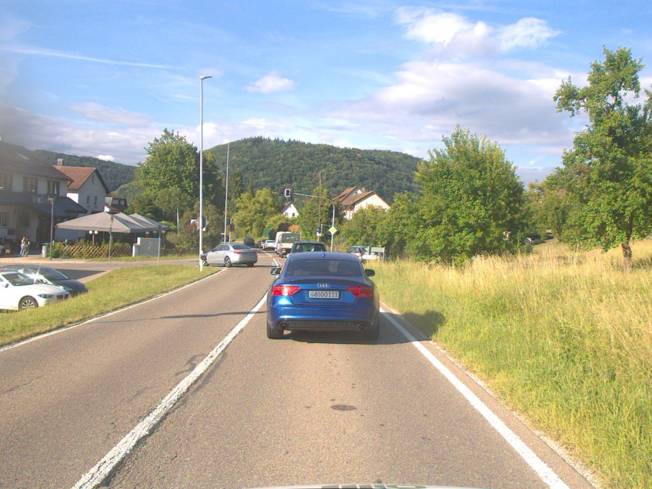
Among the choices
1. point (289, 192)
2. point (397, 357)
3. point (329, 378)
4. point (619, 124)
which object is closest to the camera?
point (329, 378)

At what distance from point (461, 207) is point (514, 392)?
76.0 feet

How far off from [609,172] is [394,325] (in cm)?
1573

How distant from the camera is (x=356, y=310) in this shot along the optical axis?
31.6 ft

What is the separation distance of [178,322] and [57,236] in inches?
2319

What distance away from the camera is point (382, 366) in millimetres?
8318

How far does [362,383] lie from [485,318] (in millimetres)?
5511

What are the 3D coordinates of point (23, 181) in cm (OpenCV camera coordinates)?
(-2835, -564, 6232)

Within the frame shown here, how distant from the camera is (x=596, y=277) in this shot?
51.0 feet

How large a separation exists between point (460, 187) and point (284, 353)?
21965 millimetres

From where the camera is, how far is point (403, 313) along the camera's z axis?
15243 mm

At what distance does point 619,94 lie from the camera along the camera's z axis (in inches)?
970

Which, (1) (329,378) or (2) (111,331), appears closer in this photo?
(1) (329,378)

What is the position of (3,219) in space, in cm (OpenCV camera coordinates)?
(-3006, -227, 6202)

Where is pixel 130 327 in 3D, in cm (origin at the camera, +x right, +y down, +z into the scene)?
(-346, 141, 1172)

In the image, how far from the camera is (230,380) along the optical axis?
7.29 meters

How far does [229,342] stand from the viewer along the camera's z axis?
33.5 ft

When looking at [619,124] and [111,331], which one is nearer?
[111,331]

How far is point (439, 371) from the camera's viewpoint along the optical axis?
798 centimetres

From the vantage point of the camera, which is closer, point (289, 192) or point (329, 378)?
point (329, 378)

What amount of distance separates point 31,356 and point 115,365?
145 centimetres

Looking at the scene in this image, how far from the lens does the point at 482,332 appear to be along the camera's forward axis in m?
9.91

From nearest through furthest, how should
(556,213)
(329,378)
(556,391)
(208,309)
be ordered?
1. (556,391)
2. (329,378)
3. (208,309)
4. (556,213)
